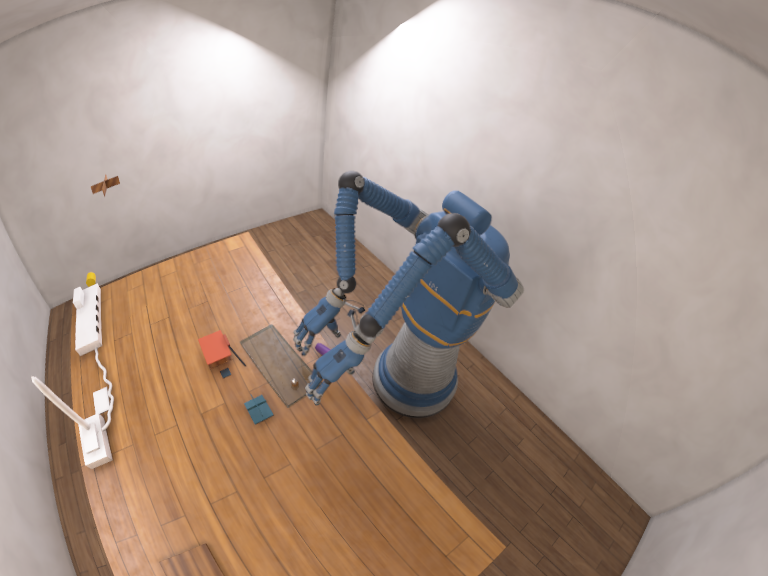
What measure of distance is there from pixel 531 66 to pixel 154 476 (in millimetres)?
2633

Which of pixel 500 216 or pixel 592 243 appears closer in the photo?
pixel 592 243

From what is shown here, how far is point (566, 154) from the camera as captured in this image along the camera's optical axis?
1.43 m

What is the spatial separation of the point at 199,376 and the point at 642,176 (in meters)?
2.29

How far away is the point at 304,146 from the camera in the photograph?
3176mm

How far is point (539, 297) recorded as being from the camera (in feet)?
6.26

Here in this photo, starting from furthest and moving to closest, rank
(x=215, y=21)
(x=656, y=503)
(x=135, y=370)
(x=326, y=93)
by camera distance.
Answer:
(x=326, y=93) > (x=215, y=21) > (x=656, y=503) > (x=135, y=370)

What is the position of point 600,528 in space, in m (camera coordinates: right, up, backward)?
(1.522, -1.690, -1.443)

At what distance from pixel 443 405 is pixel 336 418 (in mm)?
1011

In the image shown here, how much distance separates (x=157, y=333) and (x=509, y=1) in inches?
104.30

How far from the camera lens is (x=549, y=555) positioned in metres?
1.35

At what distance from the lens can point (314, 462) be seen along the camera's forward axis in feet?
3.54

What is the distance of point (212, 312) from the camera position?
152.9cm

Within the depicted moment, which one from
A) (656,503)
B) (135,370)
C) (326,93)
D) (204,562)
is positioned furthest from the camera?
(326,93)

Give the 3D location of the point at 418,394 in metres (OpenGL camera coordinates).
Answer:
(0.214, -0.661, -1.917)

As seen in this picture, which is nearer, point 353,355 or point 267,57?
point 353,355

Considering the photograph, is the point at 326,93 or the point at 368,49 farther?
the point at 326,93

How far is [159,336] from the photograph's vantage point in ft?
4.45

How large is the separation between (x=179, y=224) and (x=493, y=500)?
358.6 cm

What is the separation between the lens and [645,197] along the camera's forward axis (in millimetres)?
1160

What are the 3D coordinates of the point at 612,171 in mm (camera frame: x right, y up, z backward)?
(1145, 584, -1256)

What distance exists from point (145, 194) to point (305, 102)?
5.963 feet

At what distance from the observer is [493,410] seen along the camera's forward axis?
7.063ft
